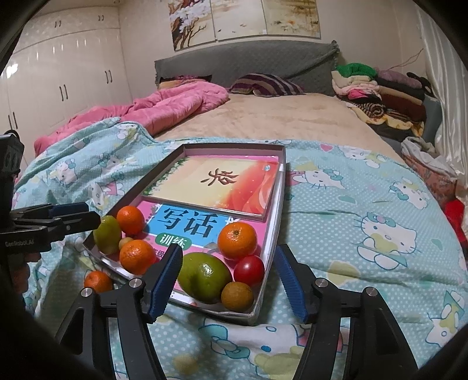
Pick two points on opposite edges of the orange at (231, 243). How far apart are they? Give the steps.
Real size ≈ 4.0 cm
Endpoints: (218, 250), (256, 231)
Size in the image = √((256 - 218)² + (250 - 231)²) = 42 px
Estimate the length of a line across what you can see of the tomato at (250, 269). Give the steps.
Real size ≈ 2.6 cm
Endpoints: (235, 264), (264, 275)
Size in the image = √((264 - 235)² + (275 - 264)²) = 31 px
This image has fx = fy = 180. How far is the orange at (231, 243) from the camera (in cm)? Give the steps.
Distance from the camera = focal length × real size / size in the image = 180 × 4.0 / 42 = 17.1 cm
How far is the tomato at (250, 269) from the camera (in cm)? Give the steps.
Distance from the camera = focal length × real size / size in the image = 180 × 2.6 / 31 = 15.1 cm
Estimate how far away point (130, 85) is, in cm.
212.1
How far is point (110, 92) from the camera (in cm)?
186.4
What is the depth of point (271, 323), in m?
0.123
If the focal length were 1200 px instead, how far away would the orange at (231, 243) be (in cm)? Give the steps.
Distance from the camera = focal length × real size / size in the image = 1200 × 4.0 / 42 = 114.3 cm
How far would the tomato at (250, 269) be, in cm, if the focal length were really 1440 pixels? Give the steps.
Distance from the camera = focal length × real size / size in the image = 1440 × 2.6 / 31 = 120.8 cm
